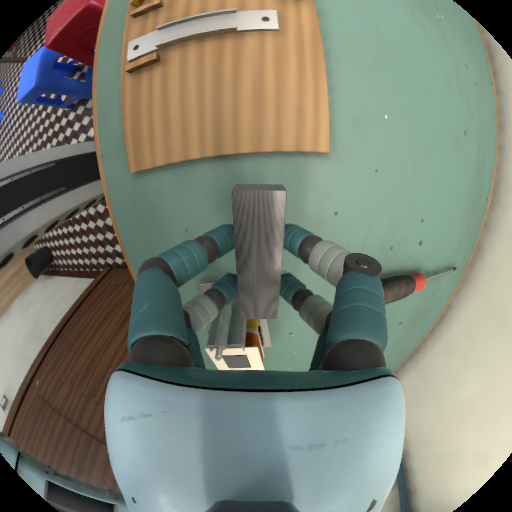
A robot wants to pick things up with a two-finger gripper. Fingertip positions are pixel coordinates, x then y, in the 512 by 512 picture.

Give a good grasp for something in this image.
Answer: [[143, 76], [144, 52]]

